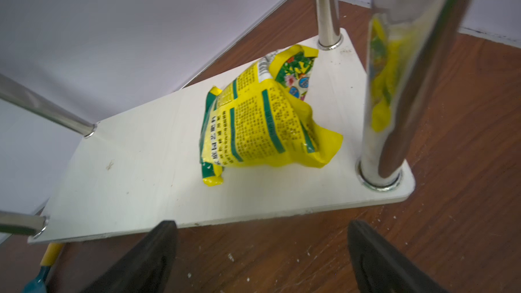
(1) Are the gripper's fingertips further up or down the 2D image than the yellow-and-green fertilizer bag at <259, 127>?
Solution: In the 2D image, the gripper's fingertips appear further down.
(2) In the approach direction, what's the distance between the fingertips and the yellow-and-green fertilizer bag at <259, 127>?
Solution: The along-axis distance from the fingertips to the yellow-and-green fertilizer bag at <259, 127> works out to 2.7 inches.
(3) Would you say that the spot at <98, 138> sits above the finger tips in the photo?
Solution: Yes.
